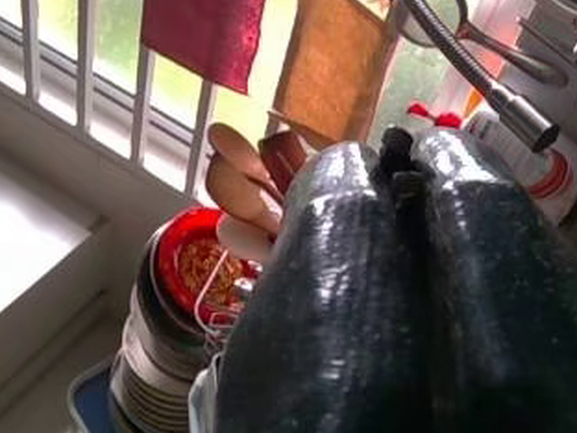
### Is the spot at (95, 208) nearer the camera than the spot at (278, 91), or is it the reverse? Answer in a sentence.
The spot at (278, 91) is the nearer one.

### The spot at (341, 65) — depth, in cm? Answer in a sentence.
That's 82.0 cm.

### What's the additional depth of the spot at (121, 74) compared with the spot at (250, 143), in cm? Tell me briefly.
Roughly 18.5 cm farther from the camera.

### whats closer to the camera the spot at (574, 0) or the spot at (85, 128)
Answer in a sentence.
The spot at (574, 0) is nearer.

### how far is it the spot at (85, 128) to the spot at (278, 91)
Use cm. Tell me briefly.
Around 35.8 cm, point to point.

